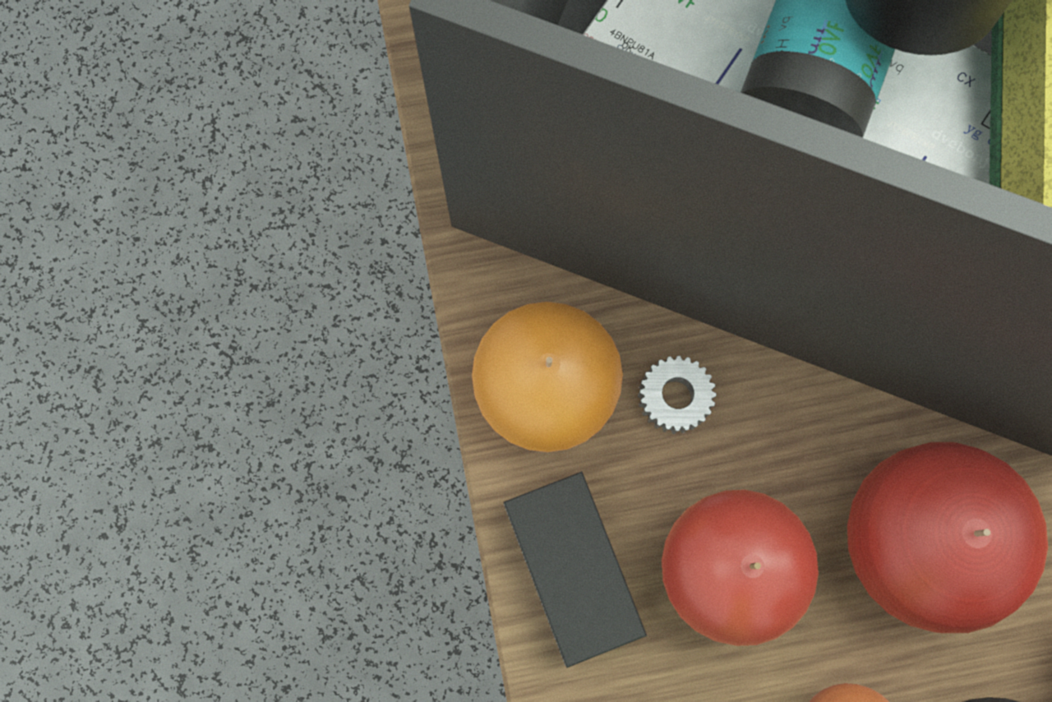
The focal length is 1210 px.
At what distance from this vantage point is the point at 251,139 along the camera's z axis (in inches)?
59.23

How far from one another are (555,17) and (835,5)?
157 mm

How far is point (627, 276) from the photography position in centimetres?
52.9

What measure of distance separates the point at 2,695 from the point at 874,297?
1.259 meters

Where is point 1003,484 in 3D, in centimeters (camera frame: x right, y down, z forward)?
(18.7, 5.2, 47.5)

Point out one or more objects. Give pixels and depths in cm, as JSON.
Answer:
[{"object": "box", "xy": [574, 570], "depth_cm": 51.1}]

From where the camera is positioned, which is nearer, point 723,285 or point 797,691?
point 723,285

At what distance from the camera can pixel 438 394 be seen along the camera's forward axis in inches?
56.92

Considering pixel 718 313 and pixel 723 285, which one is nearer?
pixel 723 285

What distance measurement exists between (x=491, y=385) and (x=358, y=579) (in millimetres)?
958

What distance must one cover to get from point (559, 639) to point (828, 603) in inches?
4.78

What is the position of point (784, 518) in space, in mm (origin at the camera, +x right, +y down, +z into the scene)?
(104, 67, 489)

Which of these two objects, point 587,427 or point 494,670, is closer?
point 587,427

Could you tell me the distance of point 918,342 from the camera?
1.514 ft

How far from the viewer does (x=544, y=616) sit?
53.0 cm

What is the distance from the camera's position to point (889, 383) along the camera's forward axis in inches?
20.94

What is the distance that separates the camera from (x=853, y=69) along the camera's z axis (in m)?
0.443

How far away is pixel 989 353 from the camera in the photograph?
44.2 centimetres
